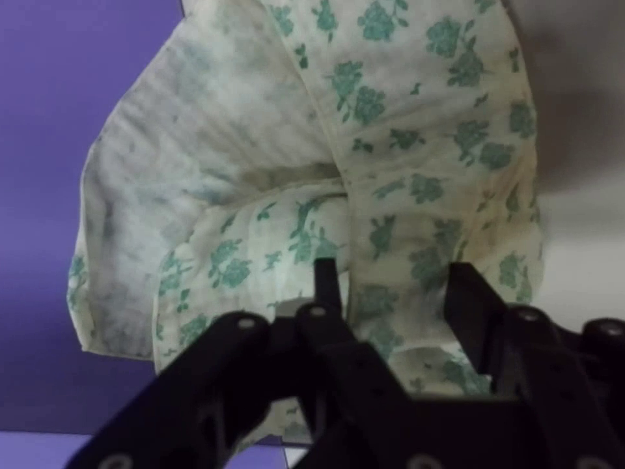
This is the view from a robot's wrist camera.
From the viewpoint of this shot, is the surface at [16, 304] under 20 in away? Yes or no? yes
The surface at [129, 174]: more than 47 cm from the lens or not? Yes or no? no
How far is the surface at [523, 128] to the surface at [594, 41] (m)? 0.051 m
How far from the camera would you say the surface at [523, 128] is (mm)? 184 mm
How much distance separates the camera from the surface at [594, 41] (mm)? 195 mm
